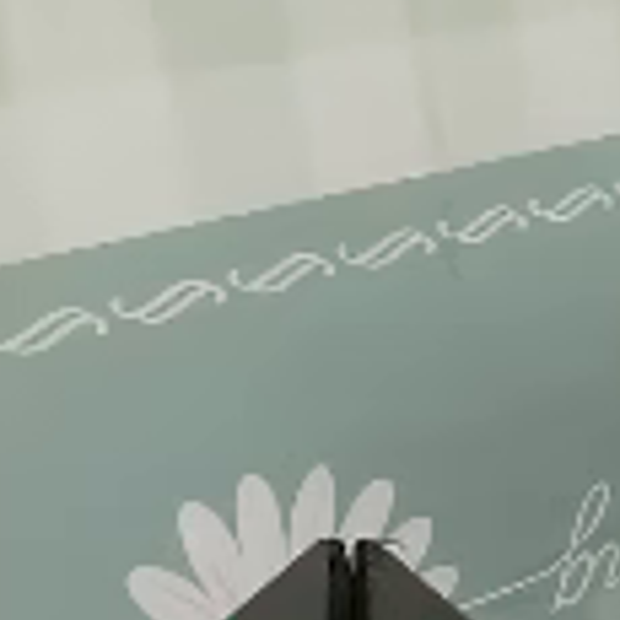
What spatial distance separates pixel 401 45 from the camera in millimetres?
375

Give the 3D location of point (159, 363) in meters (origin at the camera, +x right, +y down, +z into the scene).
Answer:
(-0.040, 0.014, 0.344)

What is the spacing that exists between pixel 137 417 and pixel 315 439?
0.05m

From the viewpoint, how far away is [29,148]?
328mm

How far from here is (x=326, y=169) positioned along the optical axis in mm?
365

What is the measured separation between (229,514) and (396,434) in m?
0.06

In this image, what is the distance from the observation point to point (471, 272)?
0.39 m

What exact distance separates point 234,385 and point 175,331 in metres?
0.02

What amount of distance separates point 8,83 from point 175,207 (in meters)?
0.05

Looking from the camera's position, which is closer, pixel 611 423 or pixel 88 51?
pixel 88 51

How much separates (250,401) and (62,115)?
3.56 inches

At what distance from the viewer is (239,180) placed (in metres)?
0.35

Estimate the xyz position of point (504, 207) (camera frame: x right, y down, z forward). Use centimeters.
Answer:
(5.9, -3.1, 39.2)

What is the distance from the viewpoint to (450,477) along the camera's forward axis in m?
0.39

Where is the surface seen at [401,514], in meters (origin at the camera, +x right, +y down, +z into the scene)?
(0.027, 0.060, 0.379)

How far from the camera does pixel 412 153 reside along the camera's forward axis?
0.38 meters

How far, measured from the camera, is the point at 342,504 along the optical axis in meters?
0.37

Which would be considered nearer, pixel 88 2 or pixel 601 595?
pixel 88 2

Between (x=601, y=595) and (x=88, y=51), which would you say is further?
(x=601, y=595)

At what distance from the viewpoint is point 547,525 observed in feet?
1.32

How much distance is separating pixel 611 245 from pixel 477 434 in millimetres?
77
